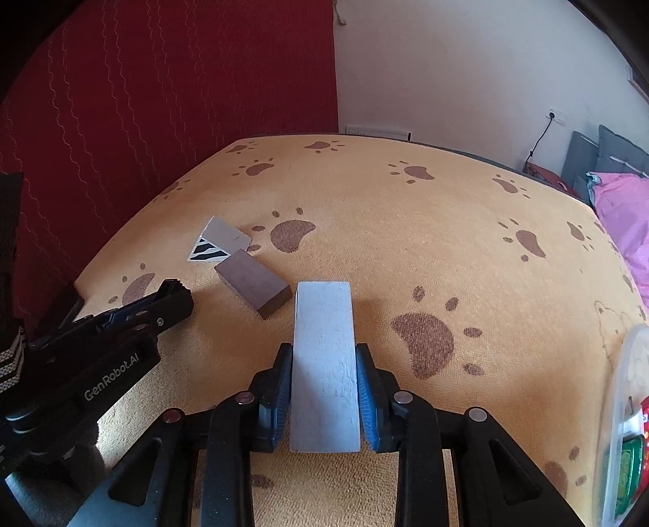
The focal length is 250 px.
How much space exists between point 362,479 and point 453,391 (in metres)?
0.069

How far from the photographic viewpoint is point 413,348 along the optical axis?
14.0cm

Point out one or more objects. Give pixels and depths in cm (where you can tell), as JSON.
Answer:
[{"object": "long white block", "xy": [324, 360], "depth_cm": 10.9}, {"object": "clear plastic container", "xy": [626, 425]}, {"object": "wedge", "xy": [221, 241], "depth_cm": 19.0}, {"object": "brown block", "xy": [254, 288], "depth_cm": 16.0}]

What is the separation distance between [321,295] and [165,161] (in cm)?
39.5

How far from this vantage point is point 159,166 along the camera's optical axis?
0.314m

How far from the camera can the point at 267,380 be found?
0.085m

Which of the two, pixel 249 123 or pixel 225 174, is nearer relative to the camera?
pixel 225 174

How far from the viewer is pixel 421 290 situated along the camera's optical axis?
0.548 feet

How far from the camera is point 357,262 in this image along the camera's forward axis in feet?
0.613

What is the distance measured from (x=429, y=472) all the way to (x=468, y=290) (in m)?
0.151

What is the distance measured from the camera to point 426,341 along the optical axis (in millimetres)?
142

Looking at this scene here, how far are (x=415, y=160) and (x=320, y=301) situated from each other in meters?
0.294

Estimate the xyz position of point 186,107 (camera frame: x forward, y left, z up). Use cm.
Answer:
(32.1, 25.8, 33.1)

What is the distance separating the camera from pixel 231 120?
0.452 m

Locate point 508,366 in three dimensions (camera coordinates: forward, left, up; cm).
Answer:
(12.3, -11.7, -5.2)

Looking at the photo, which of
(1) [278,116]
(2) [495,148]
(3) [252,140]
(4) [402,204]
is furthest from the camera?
(2) [495,148]

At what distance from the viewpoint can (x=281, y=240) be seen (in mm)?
210

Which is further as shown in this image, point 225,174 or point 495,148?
point 495,148
